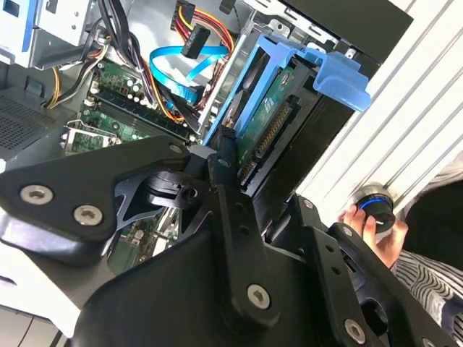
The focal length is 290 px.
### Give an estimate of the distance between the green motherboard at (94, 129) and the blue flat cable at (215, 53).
228 millimeters

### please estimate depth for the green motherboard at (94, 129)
410 millimeters

